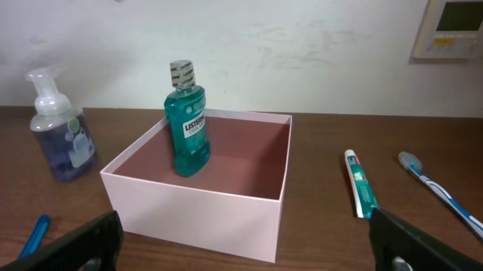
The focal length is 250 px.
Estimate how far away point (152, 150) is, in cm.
34.4
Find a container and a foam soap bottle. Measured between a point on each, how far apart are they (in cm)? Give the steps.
Container: pixel (197, 218), depth ≈ 25.2 cm
Foam soap bottle: pixel (64, 129), depth ≈ 36.3 cm
Difference in the image plane ≈ 23.8 cm
Depth difference = 36.3 − 25.2 = 11.1 cm
Distance = √(difference in the image plane² + depth difference²) = √(23.8² + 11.1²) = 26.3 cm
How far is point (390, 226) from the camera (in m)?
0.081
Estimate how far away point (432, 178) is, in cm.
39.0
